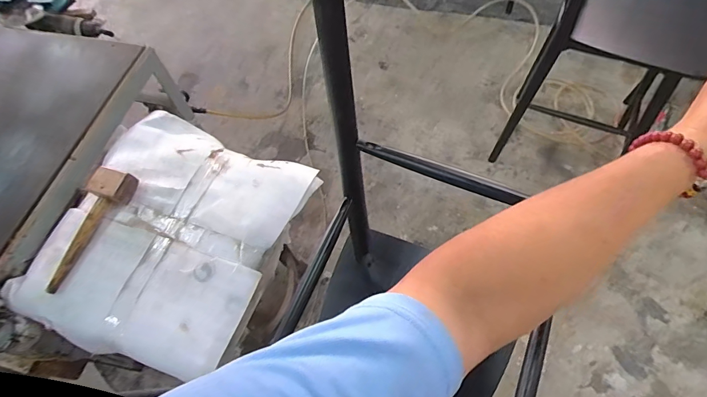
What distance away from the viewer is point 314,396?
0.726 ft

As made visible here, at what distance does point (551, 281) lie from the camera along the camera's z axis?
0.937ft

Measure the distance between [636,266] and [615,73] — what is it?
1.022 m

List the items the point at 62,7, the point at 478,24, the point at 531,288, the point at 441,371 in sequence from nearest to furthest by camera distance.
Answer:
the point at 441,371
the point at 531,288
the point at 62,7
the point at 478,24

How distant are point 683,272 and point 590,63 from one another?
1069 millimetres

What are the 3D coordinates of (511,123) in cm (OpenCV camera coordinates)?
(59.5, -28.3, 154.2)

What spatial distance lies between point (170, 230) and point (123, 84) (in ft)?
1.511

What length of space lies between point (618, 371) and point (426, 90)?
1.340 metres

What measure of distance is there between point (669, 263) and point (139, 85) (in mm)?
1824

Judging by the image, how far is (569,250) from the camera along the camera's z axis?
0.935ft

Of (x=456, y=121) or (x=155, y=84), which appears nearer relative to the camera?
(x=155, y=84)

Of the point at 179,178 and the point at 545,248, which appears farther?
the point at 179,178

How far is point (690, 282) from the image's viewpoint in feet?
4.706

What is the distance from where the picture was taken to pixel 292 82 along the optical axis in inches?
76.21

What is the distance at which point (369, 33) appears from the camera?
2.156 meters

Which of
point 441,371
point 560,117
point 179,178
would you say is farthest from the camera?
point 560,117

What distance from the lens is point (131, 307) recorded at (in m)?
0.755

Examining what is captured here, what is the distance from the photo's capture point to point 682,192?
303 millimetres

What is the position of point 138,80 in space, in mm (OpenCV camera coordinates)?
(-569, -314, 1084)

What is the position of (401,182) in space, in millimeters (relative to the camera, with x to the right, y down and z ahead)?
(195, -67, 1675)

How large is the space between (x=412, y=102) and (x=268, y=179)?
3.895 feet

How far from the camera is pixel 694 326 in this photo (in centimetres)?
135.1

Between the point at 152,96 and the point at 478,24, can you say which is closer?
the point at 152,96
